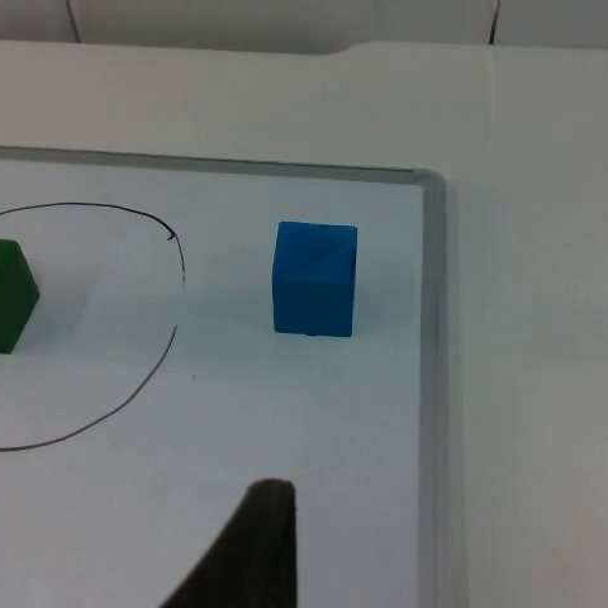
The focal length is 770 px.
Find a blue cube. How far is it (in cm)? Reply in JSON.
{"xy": [317, 253], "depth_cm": 45.6}
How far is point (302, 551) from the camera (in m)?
0.385
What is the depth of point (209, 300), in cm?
49.7
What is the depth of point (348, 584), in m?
0.374
